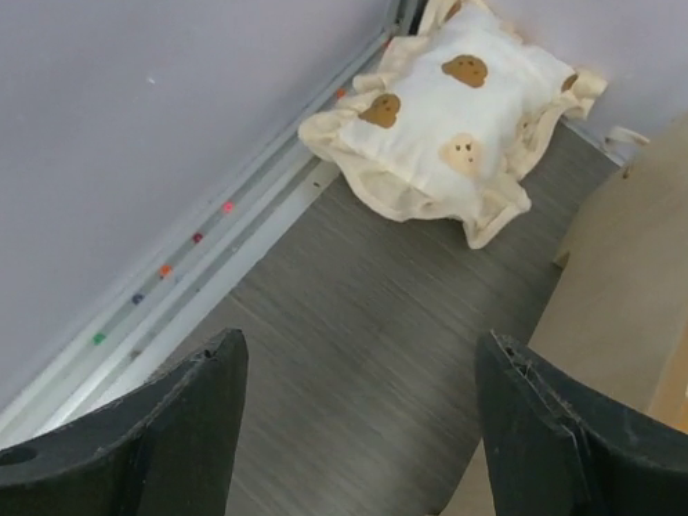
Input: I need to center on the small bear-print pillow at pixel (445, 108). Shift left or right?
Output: Going by the photo, right.
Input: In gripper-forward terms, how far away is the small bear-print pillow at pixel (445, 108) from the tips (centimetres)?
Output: 34.0 centimetres in the pointing direction.
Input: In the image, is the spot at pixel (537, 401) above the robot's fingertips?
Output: No.
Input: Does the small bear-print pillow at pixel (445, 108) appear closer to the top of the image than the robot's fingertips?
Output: Yes.
